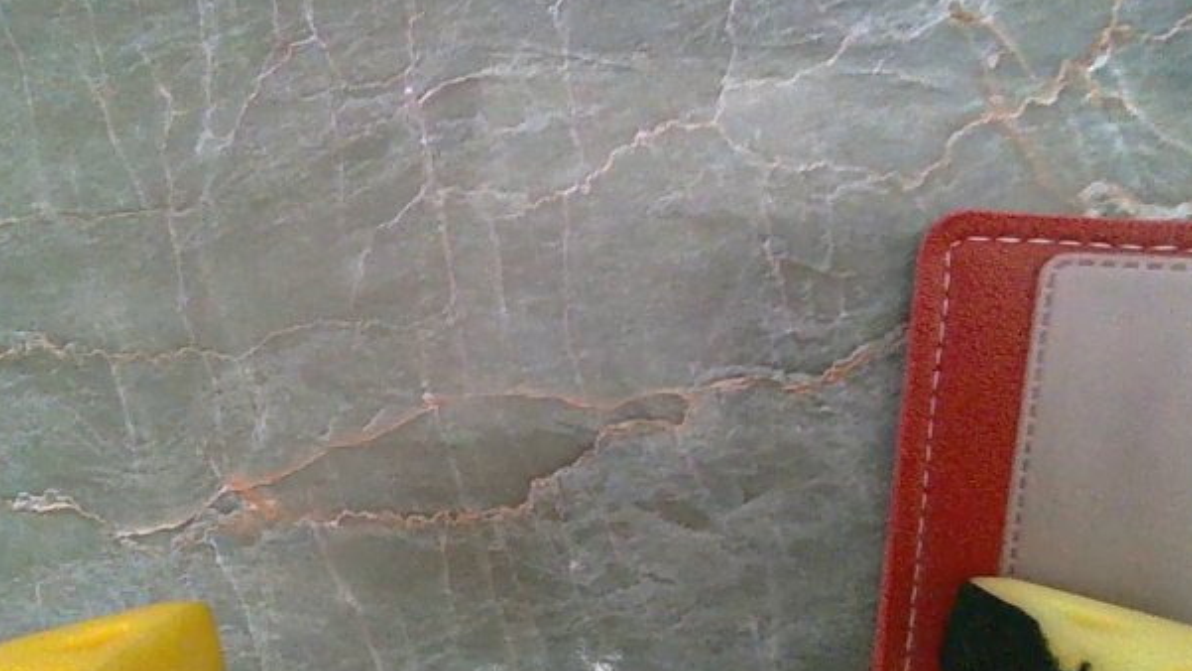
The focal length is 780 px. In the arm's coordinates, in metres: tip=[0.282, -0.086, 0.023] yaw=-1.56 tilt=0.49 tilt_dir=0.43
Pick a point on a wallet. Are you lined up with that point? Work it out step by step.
Wallet: at (1056, 439)
Going straight down, the gripper lands at: (607, 580)
Gap right in the picture: about 0.056 m
Gap up in the picture: about 0.020 m
Picture right, in the arm's axes = (cos(yaw), sin(yaw)) = (cos(-1.56), sin(-1.56)) = (0.011, -1.000)
Picture up, in the arm's axes = (-sin(yaw), cos(yaw)) = (1.000, 0.011)
Move = gap right * picture right + gap up * picture up = 0.056 * (0.011, -1.000) + 0.020 * (1.000, 0.011) = (0.021, -0.056) m
Target = tip + move = (0.282, -0.086) + (0.021, -0.056) = (0.303, -0.142) m
Length of the move = sqrt(0.021^2 + (-0.056)^2) = 0.060 m
Lined up (within 0.02 m)? 0.060 >= 0.02, so no
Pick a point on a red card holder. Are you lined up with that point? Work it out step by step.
Red card holder: at (982, 261)
Going straight down, the gripper lands at: (607, 580)
Gap right in the picture: about 0.047 m
Gap up in the picture: about 0.042 m
Picture right, in the arm's axes = (cos(yaw), sin(yaw)) = (cos(-1.56), sin(-1.56)) = (0.011, -1.000)
Picture up, in the arm's axes = (-sin(yaw), cos(yaw)) = (1.000, 0.011)
Move = gap right * picture right + gap up * picture up = 0.047 * (0.011, -1.000) + 0.042 * (1.000, 0.011) = (0.043, -0.047) m
Target = tip + move = (0.282, -0.086) + (0.043, -0.047) = (0.325, -0.133) m
Length of the move = sqrt(0.043^2 + (-0.047)^2) = 0.064 m
Lined up (within 0.02 m)? 0.064 >= 0.02, so no
